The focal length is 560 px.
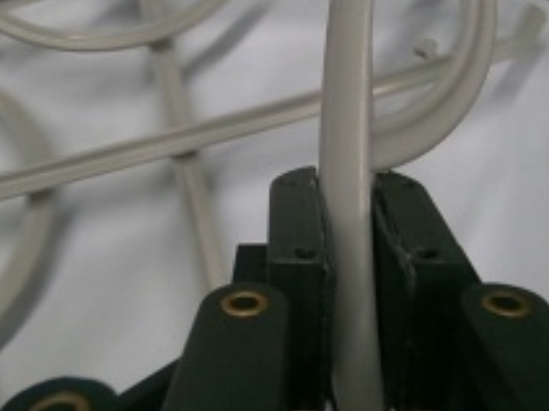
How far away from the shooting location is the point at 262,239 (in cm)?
22.1

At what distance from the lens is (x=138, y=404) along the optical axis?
0.218ft

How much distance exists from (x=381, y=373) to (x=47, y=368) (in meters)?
0.146

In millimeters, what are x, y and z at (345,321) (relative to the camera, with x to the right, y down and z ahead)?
(11, 18, 89)

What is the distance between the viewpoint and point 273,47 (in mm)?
268

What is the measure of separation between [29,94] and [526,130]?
22.3 centimetres

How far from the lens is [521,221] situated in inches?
9.13

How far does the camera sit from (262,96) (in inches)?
9.98

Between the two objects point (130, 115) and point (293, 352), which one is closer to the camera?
point (293, 352)

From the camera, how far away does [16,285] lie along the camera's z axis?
0.199 metres

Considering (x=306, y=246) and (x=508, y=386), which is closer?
(x=508, y=386)

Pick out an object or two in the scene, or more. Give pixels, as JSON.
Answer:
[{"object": "grey hanger", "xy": [348, 133]}]

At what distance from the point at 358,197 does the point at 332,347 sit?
2.5 cm

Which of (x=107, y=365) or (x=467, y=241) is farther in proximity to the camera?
(x=467, y=241)

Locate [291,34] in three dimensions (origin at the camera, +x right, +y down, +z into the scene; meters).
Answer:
(0.008, -0.084, 0.272)

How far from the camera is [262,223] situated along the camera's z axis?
0.225 m

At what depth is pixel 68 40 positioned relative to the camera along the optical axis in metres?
0.242

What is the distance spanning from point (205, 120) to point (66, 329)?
0.103 m
